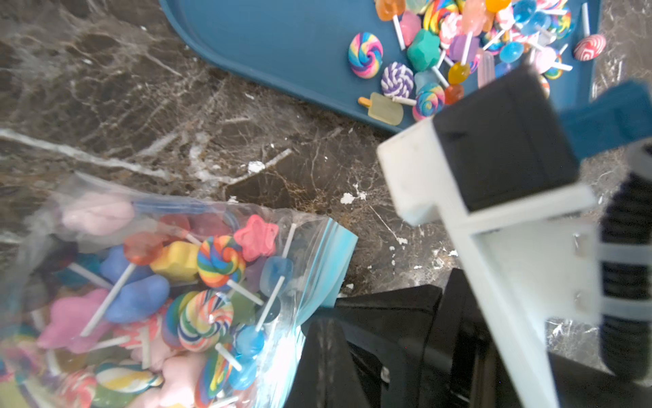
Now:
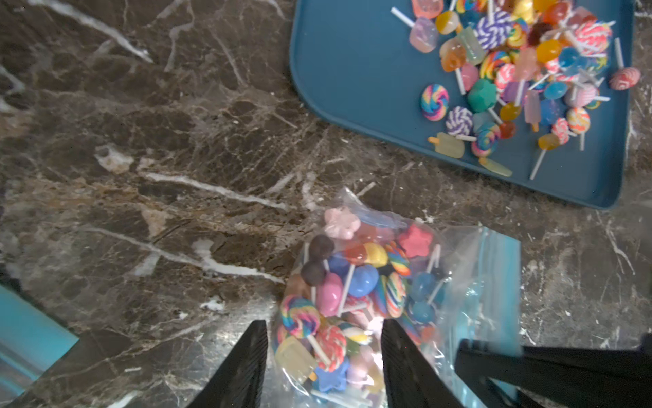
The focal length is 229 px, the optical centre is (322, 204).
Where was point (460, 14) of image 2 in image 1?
out of view
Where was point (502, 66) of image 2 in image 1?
[447, 16]
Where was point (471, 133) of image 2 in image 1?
[411, 95]
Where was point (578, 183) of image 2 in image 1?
hidden
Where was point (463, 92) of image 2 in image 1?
[402, 46]
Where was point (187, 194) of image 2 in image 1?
[12, 153]
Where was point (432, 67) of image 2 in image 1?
[365, 14]
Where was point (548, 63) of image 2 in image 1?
[499, 14]
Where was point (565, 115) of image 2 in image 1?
hidden
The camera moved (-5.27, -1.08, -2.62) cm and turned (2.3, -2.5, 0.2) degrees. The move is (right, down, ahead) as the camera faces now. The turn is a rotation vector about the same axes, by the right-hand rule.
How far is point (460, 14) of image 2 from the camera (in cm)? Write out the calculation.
Same point in image 1: out of view, so can't triangulate
Depth by eye ≈ 18.1 cm
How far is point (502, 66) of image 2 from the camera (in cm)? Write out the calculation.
Same point in image 1: (447, 16)
Lens distortion: small, but non-square pixels can throw off triangulation
Depth by eye ≈ 18.7 cm
